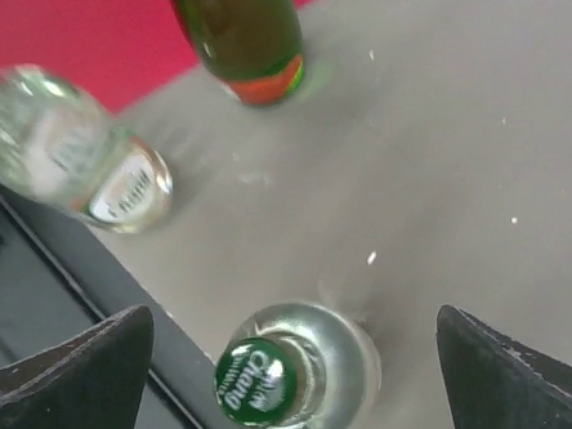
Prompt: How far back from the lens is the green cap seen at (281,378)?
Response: 5.6 in.

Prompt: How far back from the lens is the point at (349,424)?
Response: 7.3 in.

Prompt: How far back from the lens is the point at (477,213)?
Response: 12.2 in.

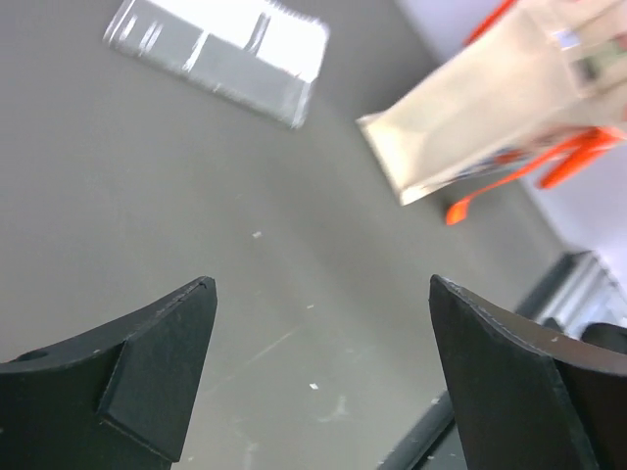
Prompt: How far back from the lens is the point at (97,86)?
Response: 17.1 in.

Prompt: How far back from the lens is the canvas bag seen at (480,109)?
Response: 18.4 in.

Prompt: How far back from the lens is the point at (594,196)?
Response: 27.1 in.

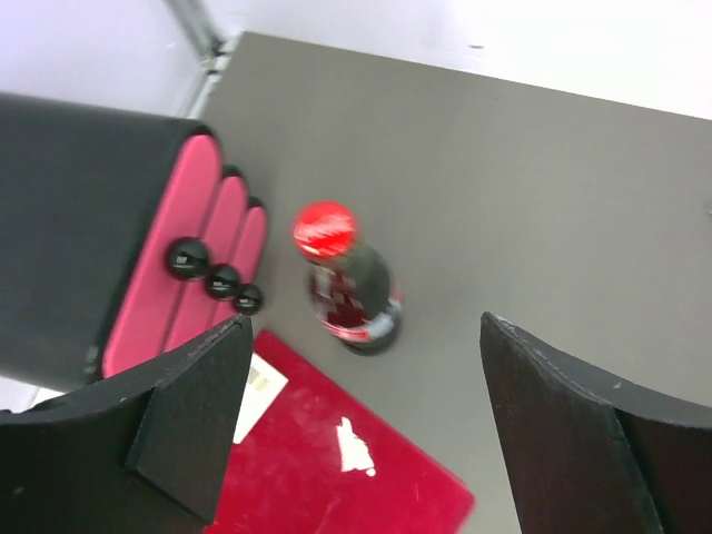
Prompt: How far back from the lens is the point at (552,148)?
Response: 17.9 in.

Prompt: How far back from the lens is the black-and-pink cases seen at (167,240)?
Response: 11.1 in.

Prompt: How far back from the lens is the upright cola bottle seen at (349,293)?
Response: 9.2 in.

